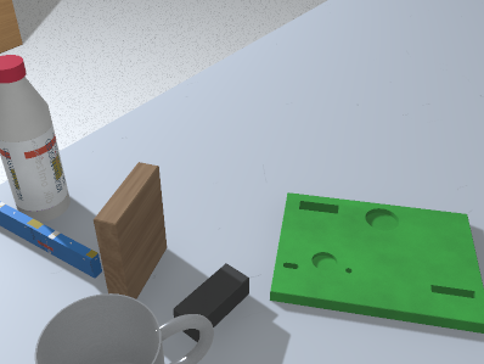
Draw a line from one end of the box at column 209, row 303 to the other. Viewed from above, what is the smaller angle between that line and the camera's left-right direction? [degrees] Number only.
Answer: 51
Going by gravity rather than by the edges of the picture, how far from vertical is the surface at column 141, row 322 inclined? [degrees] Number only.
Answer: 0
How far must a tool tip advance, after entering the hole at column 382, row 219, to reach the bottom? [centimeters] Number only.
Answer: 0.5
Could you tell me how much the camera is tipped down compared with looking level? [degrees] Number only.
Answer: 38
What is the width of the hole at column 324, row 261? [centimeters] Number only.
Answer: 2.3
